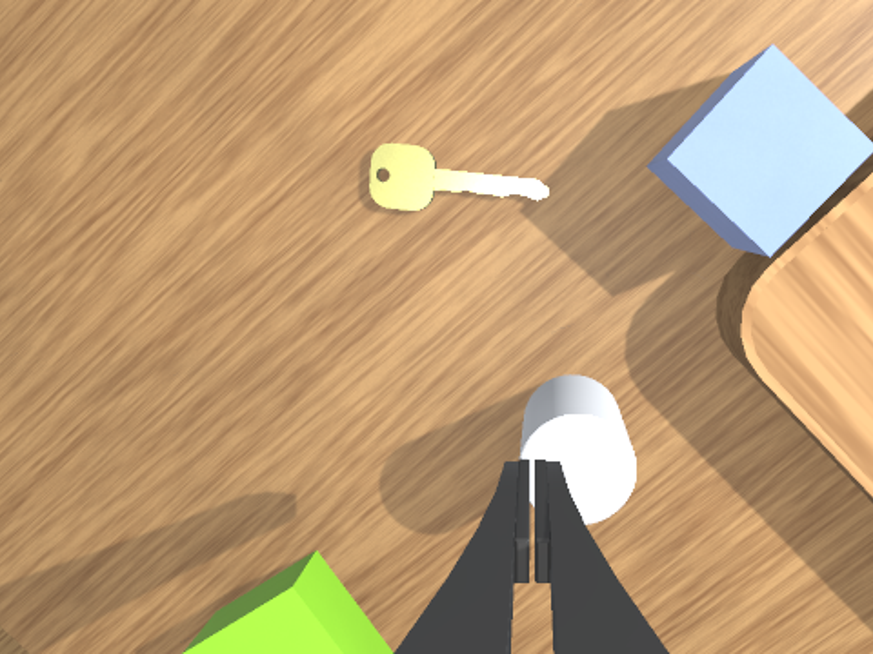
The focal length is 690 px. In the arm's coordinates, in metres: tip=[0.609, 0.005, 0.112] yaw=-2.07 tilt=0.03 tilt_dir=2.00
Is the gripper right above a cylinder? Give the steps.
Cylinder: pixel (581, 442)
Where the gripper would land: (534, 431)
Offset right in the image ~ 0.012 m
Offset up in the image ~ -0.003 m
Image right, in the arm's axes = (cos(yaw), sin(yaw)) = (cos(-2.07), sin(-2.07)) = (-0.479, -0.878)
Image up, in the arm's axes = (-sin(yaw), cos(yaw)) = (0.878, -0.479)
Move = offset right * image right + offset up * image up = 0.012 * (-0.479, -0.878) + (-0.003) * (0.878, -0.479) = (-0.008, -0.009) m
New position = tip + move = (0.609, 0.005) + (-0.008, -0.009) = (0.601, -0.004) m
Length of the move = sqrt((-0.008)**2 + (-0.009)**2) = 0.012 m
Lined up (within 0.02 m)? 0.012 < 0.02, so yes
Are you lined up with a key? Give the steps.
Key: pixel (424, 178)
Where the gripper would land: (534, 431)
Offset right in the image ~ -0.032 m
Offset up in the image ~ 0.063 m
Image right, in the arm's axes = (cos(yaw), sin(yaw)) = (cos(-2.07), sin(-2.07)) = (-0.479, -0.878)
Image up, in the arm's axes = (-sin(yaw), cos(yaw)) = (0.878, -0.479)
Move = offset right * image right + offset up * image up = -0.032 * (-0.479, -0.878) + 0.063 * (0.878, -0.479) = (0.071, -0.002) m
New position = tip + move = (0.609, 0.005) + (0.071, -0.002) = (0.680, 0.003) m
Length of the move = sqrt(0.071**2 + (-0.002)**2) = 0.071 m
Lined up (within 0.02 m)? 0.071 >= 0.02, so no
